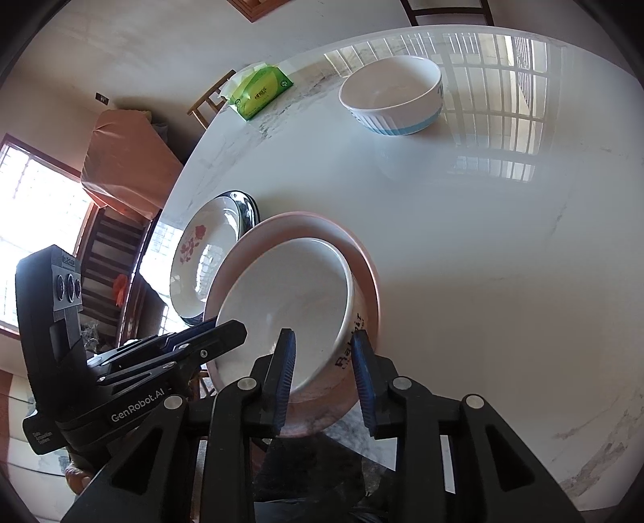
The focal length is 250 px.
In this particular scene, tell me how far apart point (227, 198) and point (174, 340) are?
210 millimetres

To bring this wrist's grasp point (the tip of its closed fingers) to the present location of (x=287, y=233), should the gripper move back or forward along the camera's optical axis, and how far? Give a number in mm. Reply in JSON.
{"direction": "forward", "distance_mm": 48}

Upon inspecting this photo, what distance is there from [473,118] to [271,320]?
0.29 m

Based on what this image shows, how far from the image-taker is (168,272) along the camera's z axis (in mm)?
434

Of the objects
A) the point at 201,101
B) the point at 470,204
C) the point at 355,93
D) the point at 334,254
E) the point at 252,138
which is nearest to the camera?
the point at 334,254

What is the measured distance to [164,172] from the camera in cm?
173.6

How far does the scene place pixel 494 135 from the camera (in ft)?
0.58

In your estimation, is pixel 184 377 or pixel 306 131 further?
pixel 306 131

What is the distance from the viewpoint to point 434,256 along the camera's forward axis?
0.19 metres

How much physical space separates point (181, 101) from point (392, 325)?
7.078 ft

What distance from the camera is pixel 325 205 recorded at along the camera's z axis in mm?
262

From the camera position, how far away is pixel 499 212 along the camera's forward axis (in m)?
0.16

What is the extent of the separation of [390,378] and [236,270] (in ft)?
0.50

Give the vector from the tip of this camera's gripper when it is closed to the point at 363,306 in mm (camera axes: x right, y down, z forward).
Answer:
(22, -18, 3)

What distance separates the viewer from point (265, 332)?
0.18 meters

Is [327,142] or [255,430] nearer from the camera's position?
[255,430]

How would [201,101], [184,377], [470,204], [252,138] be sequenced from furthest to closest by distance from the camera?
1. [201,101]
2. [252,138]
3. [470,204]
4. [184,377]

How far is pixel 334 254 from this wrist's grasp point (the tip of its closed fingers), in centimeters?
4.9

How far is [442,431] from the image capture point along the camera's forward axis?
0.06 metres

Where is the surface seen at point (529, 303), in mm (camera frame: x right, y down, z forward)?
(156, 23, 135)

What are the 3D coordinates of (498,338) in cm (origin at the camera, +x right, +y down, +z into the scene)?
(13.0, 4.8, 14.3)

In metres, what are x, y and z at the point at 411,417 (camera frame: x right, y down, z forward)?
(0.026, 0.043, 0.060)

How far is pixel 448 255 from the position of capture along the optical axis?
18.1 centimetres

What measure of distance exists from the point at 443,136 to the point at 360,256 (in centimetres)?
18.6

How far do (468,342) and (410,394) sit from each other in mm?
116

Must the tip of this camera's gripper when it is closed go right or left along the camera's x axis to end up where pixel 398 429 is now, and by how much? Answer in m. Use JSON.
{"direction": "right", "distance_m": 0.023}
